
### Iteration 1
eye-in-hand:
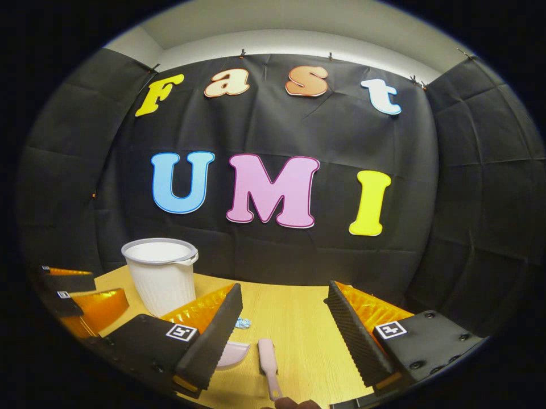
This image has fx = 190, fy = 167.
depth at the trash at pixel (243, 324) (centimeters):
38.4
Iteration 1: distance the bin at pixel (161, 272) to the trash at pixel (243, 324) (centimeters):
26.2

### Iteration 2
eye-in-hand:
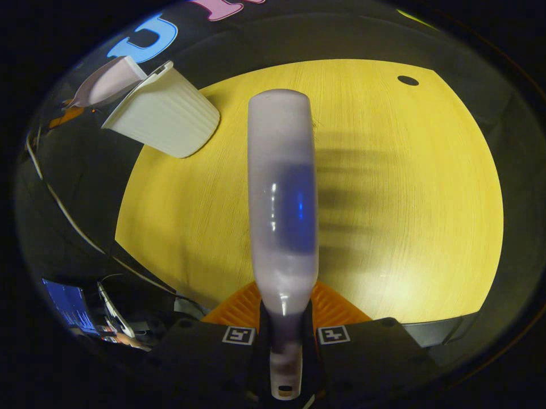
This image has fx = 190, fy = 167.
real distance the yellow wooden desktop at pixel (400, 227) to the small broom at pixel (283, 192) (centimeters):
20.8
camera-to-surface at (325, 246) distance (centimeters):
24.3
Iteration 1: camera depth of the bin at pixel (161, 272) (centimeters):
33.0
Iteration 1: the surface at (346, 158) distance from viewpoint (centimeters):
65.4

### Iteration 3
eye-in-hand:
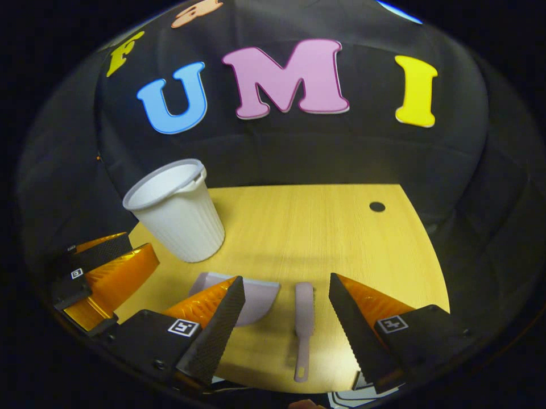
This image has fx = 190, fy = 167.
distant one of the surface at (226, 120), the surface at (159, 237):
surface at (226, 120)
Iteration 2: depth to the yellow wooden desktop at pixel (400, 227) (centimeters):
20.5
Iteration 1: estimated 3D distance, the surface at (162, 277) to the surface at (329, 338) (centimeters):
45.2
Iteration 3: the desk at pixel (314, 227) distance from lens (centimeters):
49.4
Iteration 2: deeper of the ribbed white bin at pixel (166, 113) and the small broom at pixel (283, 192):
ribbed white bin
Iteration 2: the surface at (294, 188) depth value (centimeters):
9.3
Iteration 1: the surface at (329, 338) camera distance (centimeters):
32.9
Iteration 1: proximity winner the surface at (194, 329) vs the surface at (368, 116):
surface at (194, 329)
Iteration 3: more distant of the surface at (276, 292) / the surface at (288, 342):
surface at (276, 292)
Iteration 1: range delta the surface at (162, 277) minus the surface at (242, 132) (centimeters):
-33.8
